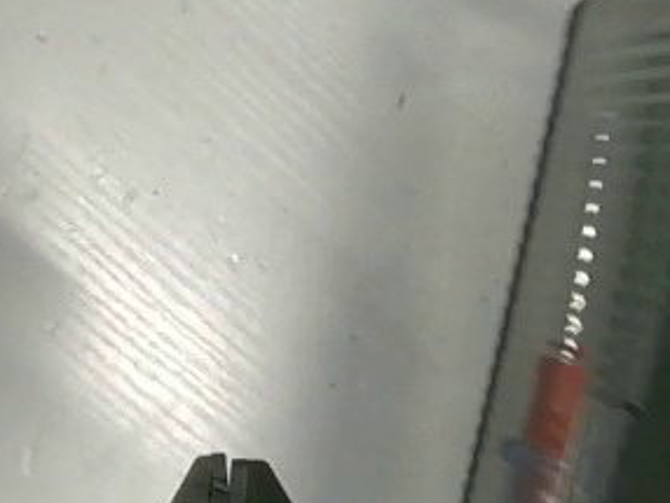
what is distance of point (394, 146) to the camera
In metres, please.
0.274 m
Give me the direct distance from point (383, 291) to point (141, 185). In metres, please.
0.079 m
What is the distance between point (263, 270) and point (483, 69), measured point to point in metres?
0.090 m
